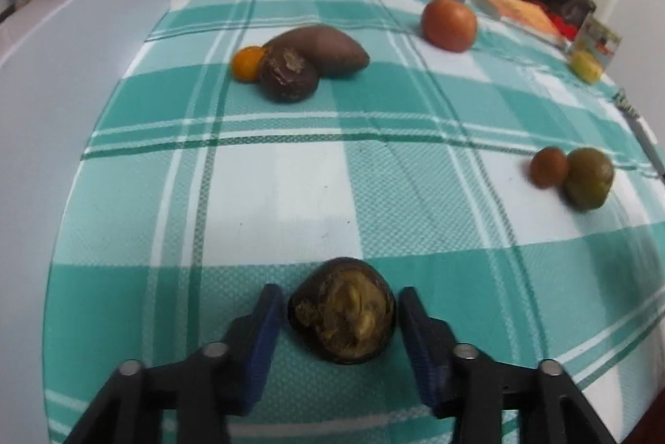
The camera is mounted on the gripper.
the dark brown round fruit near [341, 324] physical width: 4 cm.
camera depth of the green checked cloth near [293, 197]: 15 cm.
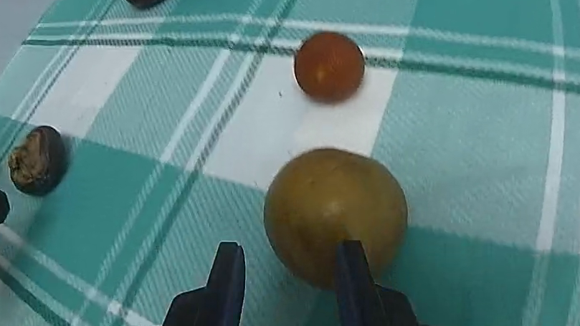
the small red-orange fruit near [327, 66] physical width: 3 cm.
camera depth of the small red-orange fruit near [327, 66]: 18 cm.
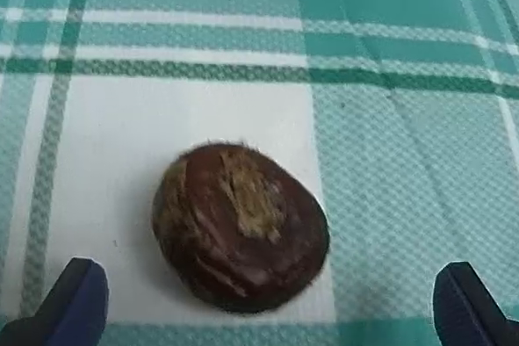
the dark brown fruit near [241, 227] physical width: 4 cm.
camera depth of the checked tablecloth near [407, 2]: 20 cm.
